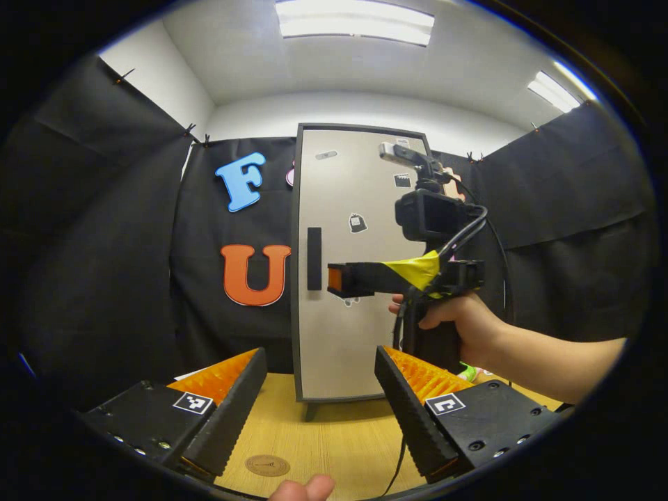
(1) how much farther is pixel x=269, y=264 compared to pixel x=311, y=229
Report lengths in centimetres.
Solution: Around 42.9 centimetres.
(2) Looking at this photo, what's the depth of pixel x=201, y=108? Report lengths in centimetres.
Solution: Around 132.1 centimetres.
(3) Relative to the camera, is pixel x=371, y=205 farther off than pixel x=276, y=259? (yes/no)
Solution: No.
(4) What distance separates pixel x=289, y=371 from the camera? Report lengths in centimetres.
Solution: Around 82.0 centimetres.
